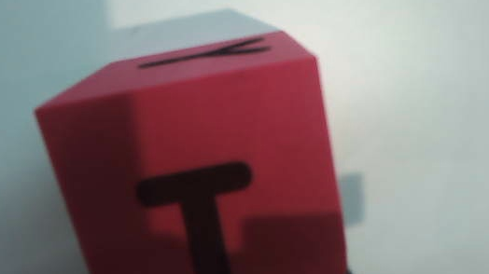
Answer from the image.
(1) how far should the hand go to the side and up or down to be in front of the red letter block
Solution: Adjust 0.1 inches left and 1.4 inches up.
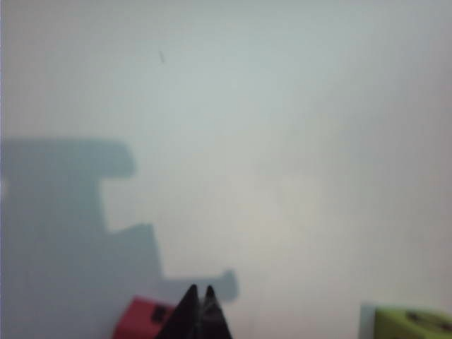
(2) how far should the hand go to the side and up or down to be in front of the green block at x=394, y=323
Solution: Adjust 4.3 inches right and 4.0 inches down.
